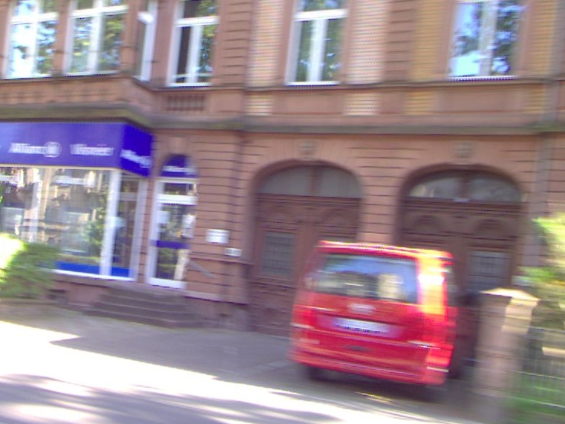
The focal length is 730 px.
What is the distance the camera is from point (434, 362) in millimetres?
9722

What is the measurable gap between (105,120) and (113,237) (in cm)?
292

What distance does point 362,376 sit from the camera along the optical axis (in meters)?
9.79

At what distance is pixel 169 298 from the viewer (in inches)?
657

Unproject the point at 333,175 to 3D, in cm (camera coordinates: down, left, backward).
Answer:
(-78, -110, -1737)

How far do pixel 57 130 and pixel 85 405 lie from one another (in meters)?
11.9

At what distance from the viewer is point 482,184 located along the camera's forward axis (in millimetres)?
20235

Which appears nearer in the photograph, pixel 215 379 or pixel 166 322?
pixel 215 379

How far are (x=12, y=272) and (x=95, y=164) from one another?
13.6 ft

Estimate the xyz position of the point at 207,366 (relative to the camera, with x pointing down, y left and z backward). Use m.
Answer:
(2.21, 1.11, -10.77)

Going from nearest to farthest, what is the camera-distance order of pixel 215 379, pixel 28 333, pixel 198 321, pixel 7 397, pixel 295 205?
pixel 7 397 → pixel 215 379 → pixel 28 333 → pixel 198 321 → pixel 295 205

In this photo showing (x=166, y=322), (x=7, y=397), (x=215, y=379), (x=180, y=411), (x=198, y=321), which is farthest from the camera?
(x=198, y=321)

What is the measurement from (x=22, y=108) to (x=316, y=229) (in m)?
8.05

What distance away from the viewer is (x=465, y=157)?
15723 mm

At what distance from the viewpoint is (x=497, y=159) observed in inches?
610

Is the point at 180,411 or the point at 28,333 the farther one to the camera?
the point at 28,333

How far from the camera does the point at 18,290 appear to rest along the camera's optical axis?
45.9 feet

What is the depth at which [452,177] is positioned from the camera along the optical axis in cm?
1950

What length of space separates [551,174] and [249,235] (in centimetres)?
648

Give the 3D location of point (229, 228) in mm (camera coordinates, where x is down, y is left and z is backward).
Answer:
(357, 1269, -17258)

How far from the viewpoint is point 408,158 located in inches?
633

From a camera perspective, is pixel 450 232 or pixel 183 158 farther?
pixel 183 158

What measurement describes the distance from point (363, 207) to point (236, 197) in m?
2.86
